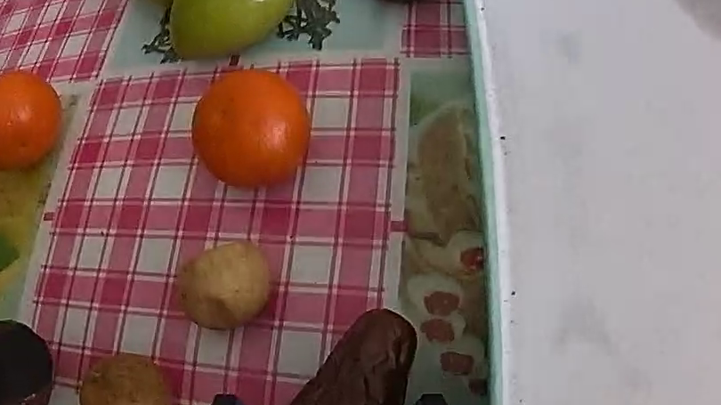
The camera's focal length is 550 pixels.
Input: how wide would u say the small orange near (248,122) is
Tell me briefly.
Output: About 3.4 cm, judging by the image.
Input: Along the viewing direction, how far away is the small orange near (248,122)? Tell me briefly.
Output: That's 14.7 cm.
